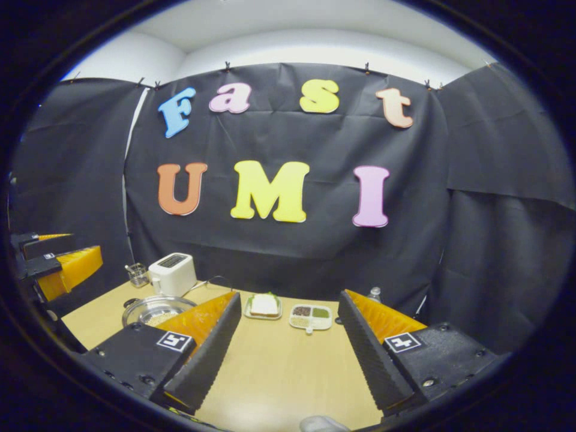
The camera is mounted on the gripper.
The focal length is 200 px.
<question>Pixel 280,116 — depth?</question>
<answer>Around 83.5 cm.</answer>
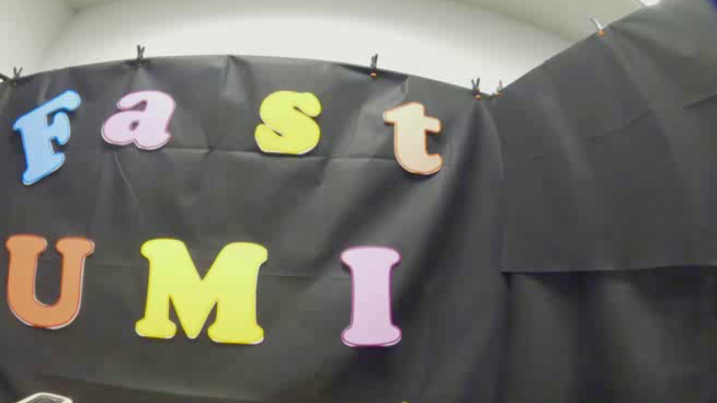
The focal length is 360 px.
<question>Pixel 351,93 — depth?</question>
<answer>Around 116.3 cm.</answer>
